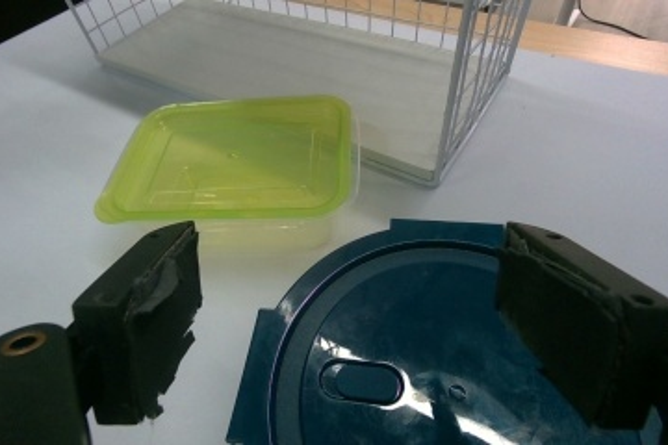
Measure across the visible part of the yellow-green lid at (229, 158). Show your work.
Physical size ≈ 15.1 cm
Endpoints: (120, 161), (350, 156)
Size in the image = √((350 − 120)² + (161 − 156)²) = 230 px
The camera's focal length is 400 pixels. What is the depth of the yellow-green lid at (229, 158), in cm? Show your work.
Distance = focal length × physical size / size in the image = 400 × 15.1 / 230 = 26.3 cm
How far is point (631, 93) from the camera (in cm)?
32.3
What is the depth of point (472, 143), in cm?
30.8
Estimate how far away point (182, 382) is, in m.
0.22
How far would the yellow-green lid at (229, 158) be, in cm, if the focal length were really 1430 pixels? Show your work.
Distance = focal length × physical size / size in the image = 1430 × 15.1 / 230 = 93.9 cm
